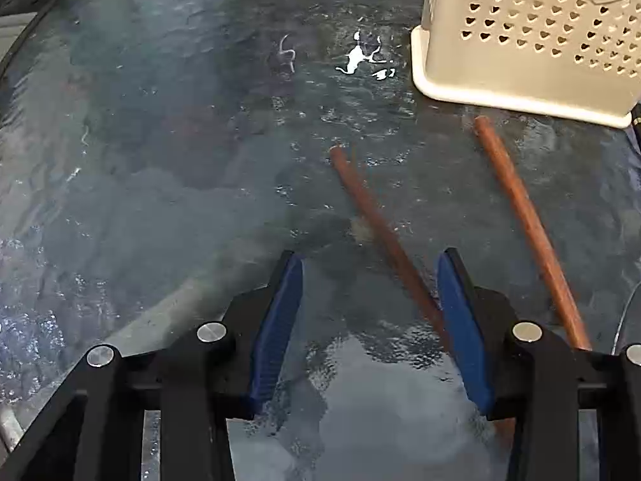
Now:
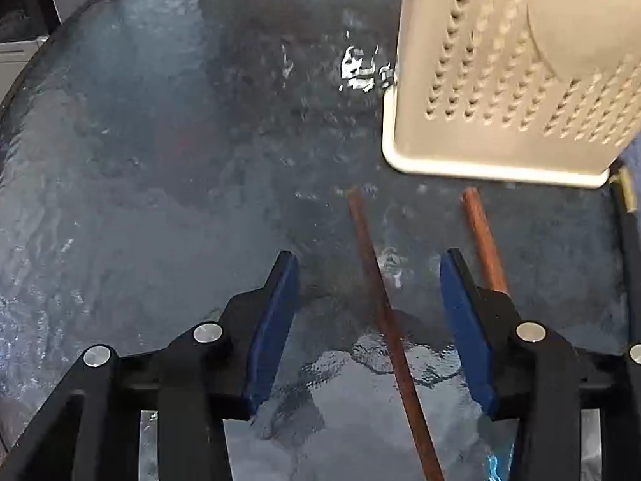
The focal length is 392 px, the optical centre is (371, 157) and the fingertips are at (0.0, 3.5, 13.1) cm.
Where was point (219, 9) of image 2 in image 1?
out of view
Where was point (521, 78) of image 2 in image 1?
[555, 2]
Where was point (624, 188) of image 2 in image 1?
out of view
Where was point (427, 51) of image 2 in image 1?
out of view
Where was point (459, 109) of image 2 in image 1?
[494, 32]
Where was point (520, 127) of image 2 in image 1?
[552, 54]
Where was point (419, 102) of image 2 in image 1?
[456, 23]
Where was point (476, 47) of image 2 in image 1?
out of view
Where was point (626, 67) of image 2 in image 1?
out of view
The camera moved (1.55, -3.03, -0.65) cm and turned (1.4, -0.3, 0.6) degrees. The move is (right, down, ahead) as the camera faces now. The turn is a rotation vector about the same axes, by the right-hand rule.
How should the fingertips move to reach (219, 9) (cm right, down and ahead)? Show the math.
In image 1: out of view, so can't triangulate
Depth ≈ 28.6 cm
Right of the camera ≈ -12.4 cm
Down from the camera ≈ -12.1 cm
From the fingertips = (right, down, depth) − fingertips = (-12.4, -12.1, 28.6) − (0.0, 3.5, 13.1) = (-12.4, -15.6, 15.5) cm
Between the fingers? no
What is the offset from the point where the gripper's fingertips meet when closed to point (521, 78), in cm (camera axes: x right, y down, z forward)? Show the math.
In image 1: (555, 2)
Lens distortion: too large to triangulate
Depth ≈ 14.7 cm
Right of the camera ≈ 6.0 cm
Down from the camera ≈ -3.2 cm
From the fingertips = (right, down, depth) − fingertips = (6.0, -3.2, 14.7) − (0.0, 3.5, 13.1) = (6.0, -6.7, 1.6) cm
Between the fingers? no
